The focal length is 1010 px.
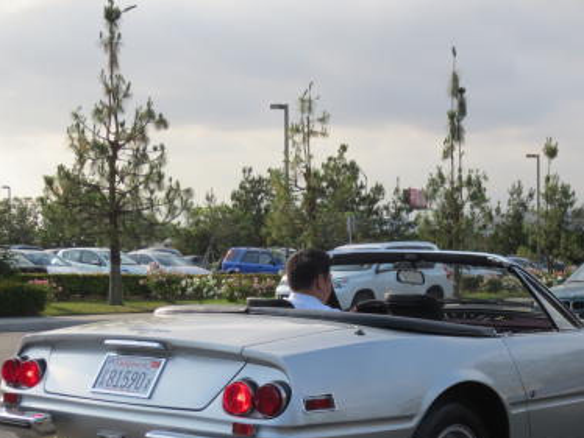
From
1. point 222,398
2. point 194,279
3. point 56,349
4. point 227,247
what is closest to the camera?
point 222,398

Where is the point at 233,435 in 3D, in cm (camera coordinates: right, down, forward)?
(-22, 82, 377)

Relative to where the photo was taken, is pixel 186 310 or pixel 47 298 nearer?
pixel 186 310

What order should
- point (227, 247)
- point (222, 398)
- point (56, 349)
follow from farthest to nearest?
point (227, 247), point (56, 349), point (222, 398)

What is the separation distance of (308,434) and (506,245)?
2073 inches

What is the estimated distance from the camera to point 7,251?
2611 cm

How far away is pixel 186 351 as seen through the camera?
4081 millimetres

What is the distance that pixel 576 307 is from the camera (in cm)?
1633

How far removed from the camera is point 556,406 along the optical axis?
4.97 meters

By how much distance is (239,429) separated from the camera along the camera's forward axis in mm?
3759

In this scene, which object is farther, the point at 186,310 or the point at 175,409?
the point at 186,310

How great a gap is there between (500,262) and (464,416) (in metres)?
1.49

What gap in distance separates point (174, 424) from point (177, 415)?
4 cm

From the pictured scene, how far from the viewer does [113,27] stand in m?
27.4

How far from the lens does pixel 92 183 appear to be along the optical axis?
90.3ft

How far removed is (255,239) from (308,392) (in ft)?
212

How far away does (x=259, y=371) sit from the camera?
388 cm

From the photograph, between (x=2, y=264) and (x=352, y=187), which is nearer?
(x=2, y=264)

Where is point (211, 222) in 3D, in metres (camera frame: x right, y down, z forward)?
(-5.33, 0.22, 67.15)

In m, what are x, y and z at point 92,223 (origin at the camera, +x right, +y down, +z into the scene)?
(-5.40, 0.14, 27.57)

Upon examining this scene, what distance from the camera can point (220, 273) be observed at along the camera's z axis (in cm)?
3142

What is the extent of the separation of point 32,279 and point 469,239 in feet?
53.1

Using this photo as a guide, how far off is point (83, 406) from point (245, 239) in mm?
63193
